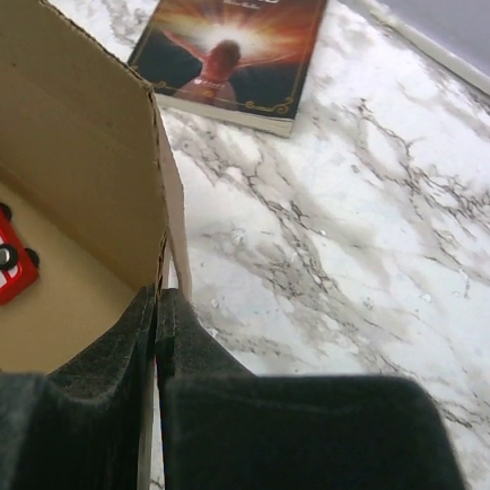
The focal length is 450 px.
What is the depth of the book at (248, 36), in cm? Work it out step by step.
Actual size ≈ 14.2 cm
Edges: (155, 11), (310, 53)
Size in the image = √((310 - 155)² + (53 - 11)²) = 161 px
Distance from the camera = focal length × actual size / size in the image = 450 × 14.2 / 161 = 39.7 cm
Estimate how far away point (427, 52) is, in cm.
39.4
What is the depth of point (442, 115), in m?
0.360
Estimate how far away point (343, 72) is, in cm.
37.8
